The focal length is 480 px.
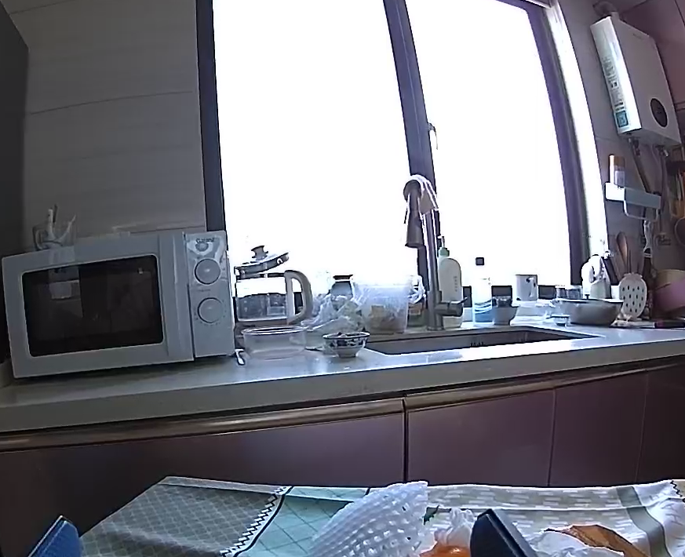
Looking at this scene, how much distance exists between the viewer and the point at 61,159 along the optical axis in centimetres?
114.3

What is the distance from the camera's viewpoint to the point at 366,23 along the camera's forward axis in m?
1.58

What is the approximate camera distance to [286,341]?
42.40 inches

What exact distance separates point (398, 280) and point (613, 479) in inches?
30.41

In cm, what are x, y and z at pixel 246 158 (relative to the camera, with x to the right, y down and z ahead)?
(-28.0, -37.8, 143.8)

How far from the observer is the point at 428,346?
1.29 metres

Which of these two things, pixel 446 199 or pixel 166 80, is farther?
pixel 446 199

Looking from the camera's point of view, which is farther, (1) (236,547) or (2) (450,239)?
(2) (450,239)

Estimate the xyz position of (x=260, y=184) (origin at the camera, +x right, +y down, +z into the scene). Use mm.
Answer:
(-242, -291, 1444)

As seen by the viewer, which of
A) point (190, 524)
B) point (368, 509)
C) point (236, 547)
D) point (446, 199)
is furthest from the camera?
point (446, 199)

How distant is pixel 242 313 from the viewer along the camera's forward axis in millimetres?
1238

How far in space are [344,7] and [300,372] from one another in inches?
55.33

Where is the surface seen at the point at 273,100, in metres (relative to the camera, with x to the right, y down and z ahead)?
(-0.200, -0.580, 1.473)

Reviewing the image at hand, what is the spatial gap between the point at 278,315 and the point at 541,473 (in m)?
0.74

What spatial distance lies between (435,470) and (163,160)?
3.385 ft

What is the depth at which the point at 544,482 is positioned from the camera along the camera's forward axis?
0.88 m

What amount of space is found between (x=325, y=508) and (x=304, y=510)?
21 mm

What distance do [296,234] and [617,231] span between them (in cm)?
125.3

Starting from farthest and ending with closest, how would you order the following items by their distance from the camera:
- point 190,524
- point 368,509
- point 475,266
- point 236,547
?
point 475,266
point 190,524
point 236,547
point 368,509

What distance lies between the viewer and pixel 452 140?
5.474ft

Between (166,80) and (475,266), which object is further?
(475,266)

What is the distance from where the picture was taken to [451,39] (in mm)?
1699

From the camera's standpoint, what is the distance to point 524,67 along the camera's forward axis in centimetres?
180.9
